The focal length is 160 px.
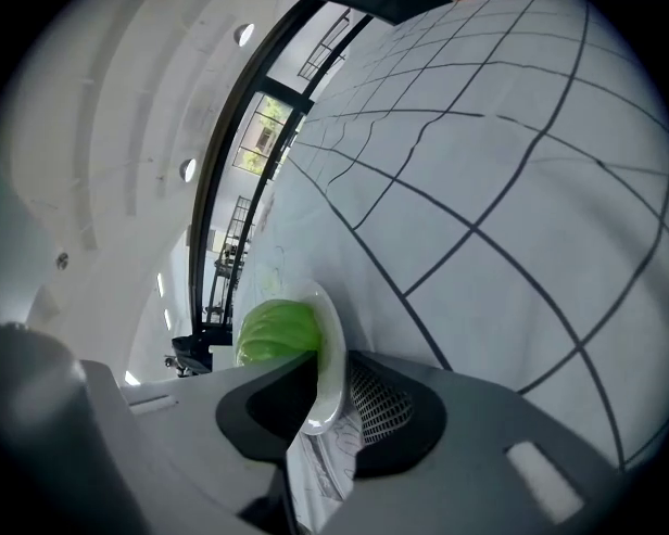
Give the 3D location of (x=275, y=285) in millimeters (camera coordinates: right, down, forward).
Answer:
(-99, 31, 265)

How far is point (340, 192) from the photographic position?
0.161 m

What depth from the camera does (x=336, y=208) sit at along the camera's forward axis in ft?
0.527

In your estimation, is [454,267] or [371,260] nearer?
[454,267]

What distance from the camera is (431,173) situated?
83mm

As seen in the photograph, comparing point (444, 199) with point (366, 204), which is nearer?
point (444, 199)

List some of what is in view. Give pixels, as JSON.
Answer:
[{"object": "vegetable", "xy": [274, 328]}, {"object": "plate", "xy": [333, 344]}]

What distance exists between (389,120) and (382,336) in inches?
7.17

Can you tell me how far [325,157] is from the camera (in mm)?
214

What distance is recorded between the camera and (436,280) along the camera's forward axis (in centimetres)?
7.4

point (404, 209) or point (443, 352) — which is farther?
point (404, 209)

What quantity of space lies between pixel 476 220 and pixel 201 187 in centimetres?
76.0

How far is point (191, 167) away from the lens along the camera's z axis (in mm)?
2312

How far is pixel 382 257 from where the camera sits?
104 millimetres

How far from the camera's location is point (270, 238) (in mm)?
357

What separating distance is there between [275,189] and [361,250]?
45.6 cm

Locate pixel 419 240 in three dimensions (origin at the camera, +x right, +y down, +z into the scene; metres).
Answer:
(0.047, -0.015, 0.085)

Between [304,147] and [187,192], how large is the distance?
5425mm
